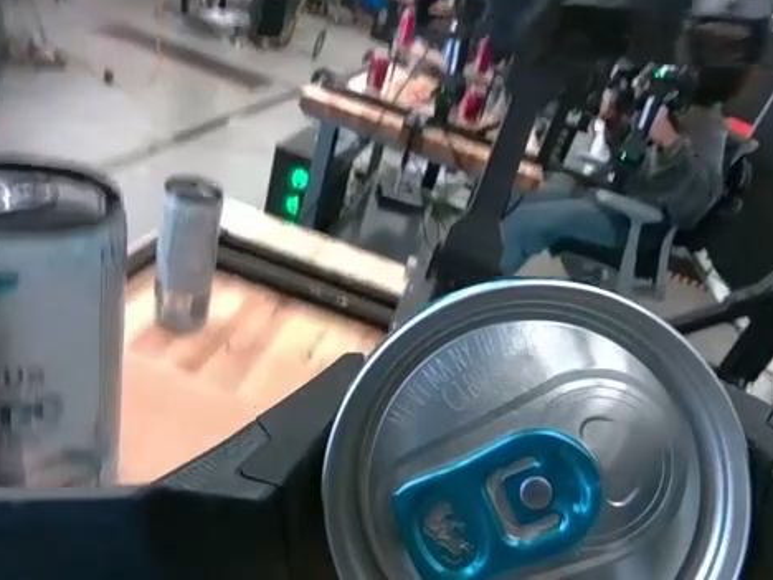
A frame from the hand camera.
- the small can @ column 189, row 235 maximum length: 169 millimeters.
